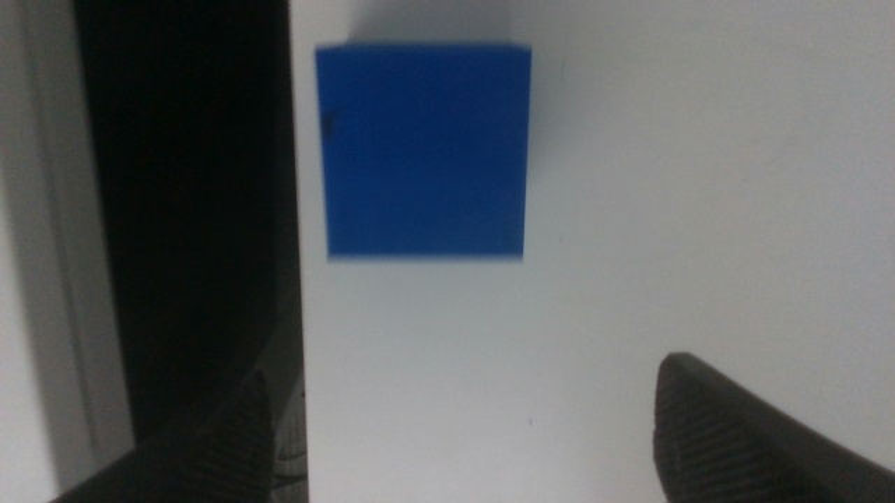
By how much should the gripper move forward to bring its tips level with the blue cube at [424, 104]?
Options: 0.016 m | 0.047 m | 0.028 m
0.047 m
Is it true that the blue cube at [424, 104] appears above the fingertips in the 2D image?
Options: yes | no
yes
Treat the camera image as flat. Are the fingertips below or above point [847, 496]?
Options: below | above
above
